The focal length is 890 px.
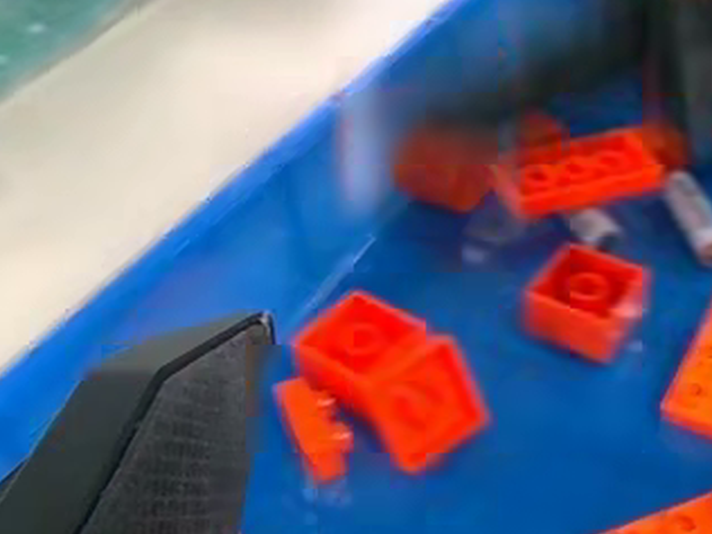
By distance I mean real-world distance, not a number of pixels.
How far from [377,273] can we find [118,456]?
0.839 ft

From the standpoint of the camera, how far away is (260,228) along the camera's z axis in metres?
0.29

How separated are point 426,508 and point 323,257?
0.340ft

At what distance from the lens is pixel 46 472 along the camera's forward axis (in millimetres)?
69

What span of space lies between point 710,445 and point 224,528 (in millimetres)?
199

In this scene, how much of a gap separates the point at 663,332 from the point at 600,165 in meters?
0.07

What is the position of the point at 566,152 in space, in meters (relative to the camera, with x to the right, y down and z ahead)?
(0.079, -0.043, 0.330)

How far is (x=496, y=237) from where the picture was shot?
0.33 m

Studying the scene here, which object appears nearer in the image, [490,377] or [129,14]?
[490,377]

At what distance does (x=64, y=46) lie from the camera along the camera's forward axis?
1.626 feet

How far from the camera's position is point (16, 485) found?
0.07 m

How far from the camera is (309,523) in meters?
0.25

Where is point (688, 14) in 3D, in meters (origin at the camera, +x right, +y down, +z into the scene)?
(0.089, -0.068, 0.230)

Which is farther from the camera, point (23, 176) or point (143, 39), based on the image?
point (143, 39)

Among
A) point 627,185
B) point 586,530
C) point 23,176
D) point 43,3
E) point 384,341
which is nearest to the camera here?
point 586,530

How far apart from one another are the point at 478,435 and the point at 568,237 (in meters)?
0.09

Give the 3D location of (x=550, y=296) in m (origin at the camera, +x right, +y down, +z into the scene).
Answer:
(0.063, 0.010, 0.286)

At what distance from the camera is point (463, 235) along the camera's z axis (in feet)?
1.09

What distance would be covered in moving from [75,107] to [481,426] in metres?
0.29

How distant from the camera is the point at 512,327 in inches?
11.62

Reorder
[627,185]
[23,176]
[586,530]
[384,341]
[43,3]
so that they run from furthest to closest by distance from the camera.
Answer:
[43,3] → [23,176] → [627,185] → [384,341] → [586,530]

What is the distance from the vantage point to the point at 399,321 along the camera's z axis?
27.4 cm
